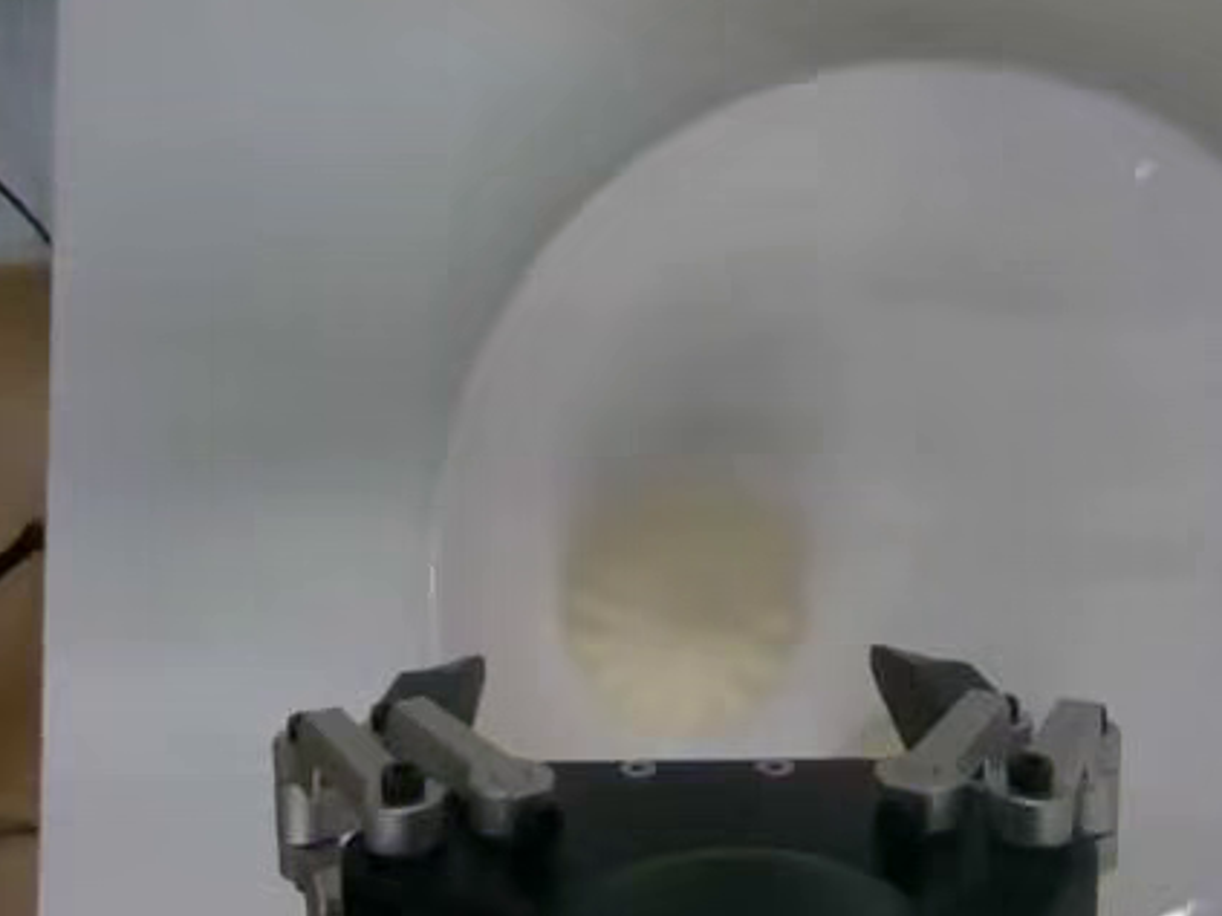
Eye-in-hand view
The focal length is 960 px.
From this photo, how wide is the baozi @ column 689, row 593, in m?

approx. 0.079 m

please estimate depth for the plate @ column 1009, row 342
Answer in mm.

approx. 313 mm

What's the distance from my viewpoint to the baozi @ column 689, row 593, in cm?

approx. 31.2 cm

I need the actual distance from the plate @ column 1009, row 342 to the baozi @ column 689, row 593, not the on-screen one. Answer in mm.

approx. 134 mm

